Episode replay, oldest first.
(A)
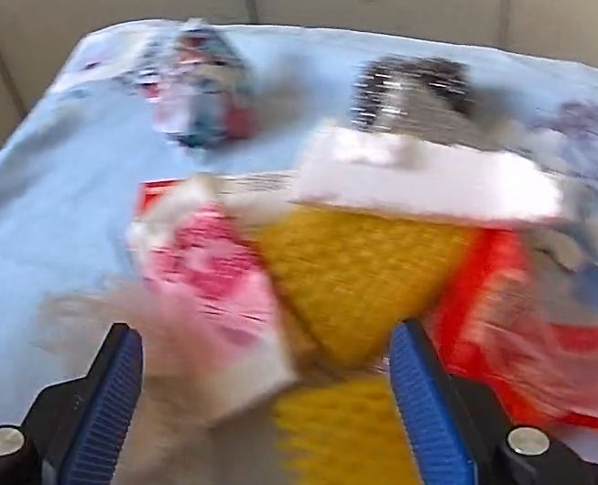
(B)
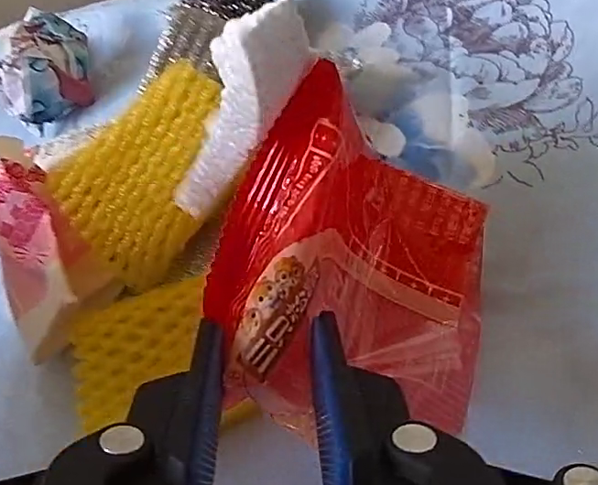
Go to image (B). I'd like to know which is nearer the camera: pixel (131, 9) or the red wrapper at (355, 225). the red wrapper at (355, 225)
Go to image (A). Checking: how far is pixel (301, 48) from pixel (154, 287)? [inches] 8.1 inches
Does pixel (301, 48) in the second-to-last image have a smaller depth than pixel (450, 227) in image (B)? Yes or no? no
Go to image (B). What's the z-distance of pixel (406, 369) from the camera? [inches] 5.6 inches
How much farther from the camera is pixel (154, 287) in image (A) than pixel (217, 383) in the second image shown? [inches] 4.3 inches
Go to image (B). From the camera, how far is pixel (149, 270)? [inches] 8.0 inches
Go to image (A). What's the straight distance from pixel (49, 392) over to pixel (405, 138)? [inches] 5.7 inches
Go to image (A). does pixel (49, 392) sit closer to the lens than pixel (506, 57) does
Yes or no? yes
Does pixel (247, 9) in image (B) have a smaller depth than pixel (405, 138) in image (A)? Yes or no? no
